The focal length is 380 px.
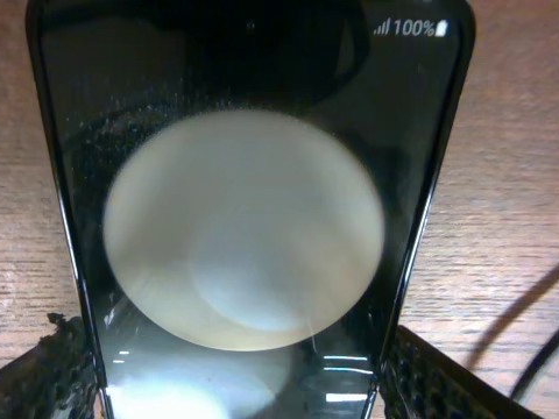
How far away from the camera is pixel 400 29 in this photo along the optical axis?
6.5cm

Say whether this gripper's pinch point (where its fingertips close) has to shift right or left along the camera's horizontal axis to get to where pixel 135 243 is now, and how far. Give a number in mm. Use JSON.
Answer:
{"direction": "left", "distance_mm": 21}

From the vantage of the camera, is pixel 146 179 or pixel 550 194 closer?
pixel 146 179

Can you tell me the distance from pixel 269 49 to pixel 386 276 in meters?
0.053

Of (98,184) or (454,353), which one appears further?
(454,353)

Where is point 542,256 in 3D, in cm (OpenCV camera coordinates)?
(9.0, 1.6, 13.8)

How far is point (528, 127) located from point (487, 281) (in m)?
0.054

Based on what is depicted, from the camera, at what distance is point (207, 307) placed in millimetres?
84

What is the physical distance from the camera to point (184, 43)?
63 millimetres

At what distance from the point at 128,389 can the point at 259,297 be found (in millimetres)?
45

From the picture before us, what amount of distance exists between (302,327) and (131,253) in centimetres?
4.2

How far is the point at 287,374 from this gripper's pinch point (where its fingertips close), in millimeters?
14

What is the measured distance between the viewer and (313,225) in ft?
0.254

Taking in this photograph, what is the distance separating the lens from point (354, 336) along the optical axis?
91mm

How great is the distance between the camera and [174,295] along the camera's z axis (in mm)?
82

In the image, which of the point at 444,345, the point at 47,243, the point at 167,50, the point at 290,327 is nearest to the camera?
the point at 167,50

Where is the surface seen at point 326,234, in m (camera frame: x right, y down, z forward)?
(0.009, 0.005, 0.078)

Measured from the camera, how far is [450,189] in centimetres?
12.5

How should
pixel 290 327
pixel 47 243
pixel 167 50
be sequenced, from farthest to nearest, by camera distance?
pixel 47 243 → pixel 290 327 → pixel 167 50

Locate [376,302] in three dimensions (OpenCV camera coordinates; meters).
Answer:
(0.022, 0.021, 0.088)

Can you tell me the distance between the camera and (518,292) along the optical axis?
0.470ft

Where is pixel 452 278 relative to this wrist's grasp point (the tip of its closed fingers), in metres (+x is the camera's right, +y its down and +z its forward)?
(0.070, -0.009, 0.044)

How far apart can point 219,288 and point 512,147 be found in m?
0.100

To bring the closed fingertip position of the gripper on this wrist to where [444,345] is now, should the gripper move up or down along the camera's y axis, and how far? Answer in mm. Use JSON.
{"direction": "down", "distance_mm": 18}

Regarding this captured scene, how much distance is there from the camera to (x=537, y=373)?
16.1 centimetres

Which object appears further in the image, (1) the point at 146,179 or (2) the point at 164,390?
(2) the point at 164,390

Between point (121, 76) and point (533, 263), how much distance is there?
5.69 inches
